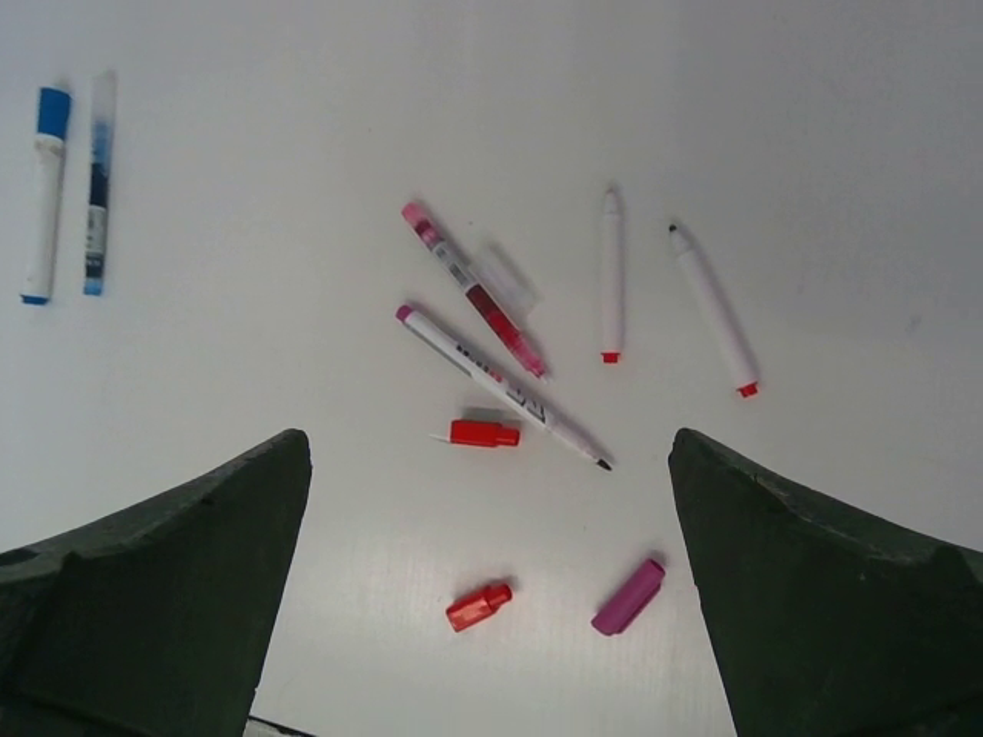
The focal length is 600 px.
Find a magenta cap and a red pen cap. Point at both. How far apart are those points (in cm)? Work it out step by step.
Magenta cap: at (639, 590), depth ≈ 27.8 cm
Red pen cap: at (476, 433), depth ≈ 29.8 cm
Difference in the image plane ≈ 10.4 cm
Depth difference = 29.8 − 27.8 = 2.0 cm
Distance = √(difference in the image plane² + depth difference²) = √(10.4² + 2.0²) = 10.6 cm
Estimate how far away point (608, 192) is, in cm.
29.0
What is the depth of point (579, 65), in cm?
29.7
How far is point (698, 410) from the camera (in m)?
0.277
